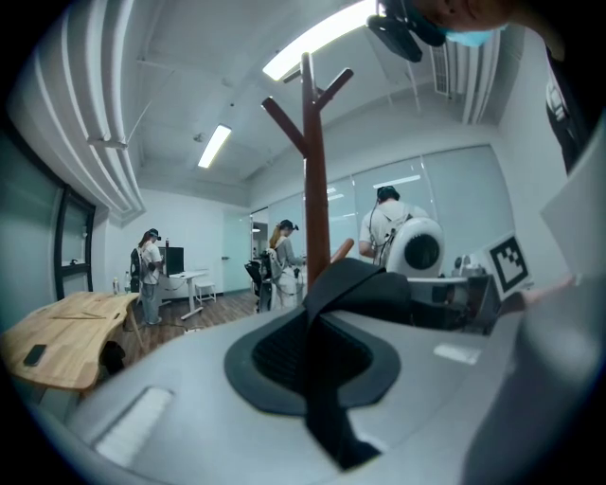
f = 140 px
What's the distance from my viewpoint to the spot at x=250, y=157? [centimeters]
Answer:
Around 323.6 centimeters.
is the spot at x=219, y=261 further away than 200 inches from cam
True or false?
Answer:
false
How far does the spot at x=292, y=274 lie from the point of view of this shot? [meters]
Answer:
It's 1.889 meters away.
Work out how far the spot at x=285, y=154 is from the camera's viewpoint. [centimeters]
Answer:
I'd estimate 328.9 centimeters.
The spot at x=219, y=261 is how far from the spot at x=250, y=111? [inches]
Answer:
roughly 141.1 inches
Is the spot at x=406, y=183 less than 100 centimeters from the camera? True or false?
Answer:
false
